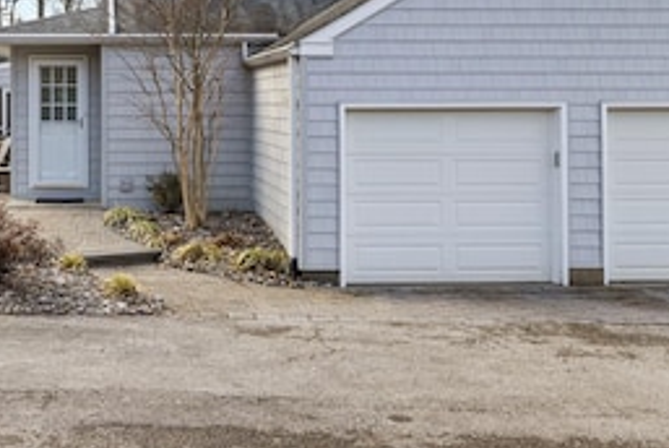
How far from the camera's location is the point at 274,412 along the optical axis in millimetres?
4952

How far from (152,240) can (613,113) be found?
4920 millimetres

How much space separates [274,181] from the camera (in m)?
10.0

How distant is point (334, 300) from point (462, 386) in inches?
98.6

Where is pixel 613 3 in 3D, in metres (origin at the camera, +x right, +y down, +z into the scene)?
(2.71, -2.23, 9.14)

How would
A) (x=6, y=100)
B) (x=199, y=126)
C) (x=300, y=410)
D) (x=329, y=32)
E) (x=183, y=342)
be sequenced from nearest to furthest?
(x=300, y=410), (x=183, y=342), (x=329, y=32), (x=199, y=126), (x=6, y=100)

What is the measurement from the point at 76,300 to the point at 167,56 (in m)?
5.14

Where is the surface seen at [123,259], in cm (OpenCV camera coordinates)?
(-215, 37, 872)

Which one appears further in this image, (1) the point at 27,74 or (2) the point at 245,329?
(1) the point at 27,74

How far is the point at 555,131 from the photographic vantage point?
922 centimetres

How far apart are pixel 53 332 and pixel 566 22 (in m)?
5.90

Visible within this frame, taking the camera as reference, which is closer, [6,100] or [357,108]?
[357,108]

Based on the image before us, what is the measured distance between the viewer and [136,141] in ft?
38.9

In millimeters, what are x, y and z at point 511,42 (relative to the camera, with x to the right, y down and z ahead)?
(1715, -1830, 8980)

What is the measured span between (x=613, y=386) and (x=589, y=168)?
373 centimetres

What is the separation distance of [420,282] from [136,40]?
5.20 m

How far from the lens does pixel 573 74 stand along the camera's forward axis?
361 inches

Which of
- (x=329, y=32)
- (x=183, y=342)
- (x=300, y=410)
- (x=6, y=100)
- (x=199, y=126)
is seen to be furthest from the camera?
(x=6, y=100)

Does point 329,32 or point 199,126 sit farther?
point 199,126

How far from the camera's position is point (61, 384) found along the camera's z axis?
508 cm

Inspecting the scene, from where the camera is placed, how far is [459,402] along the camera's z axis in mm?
5414

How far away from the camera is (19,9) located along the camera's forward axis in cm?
2978

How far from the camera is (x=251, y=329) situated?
6772 mm
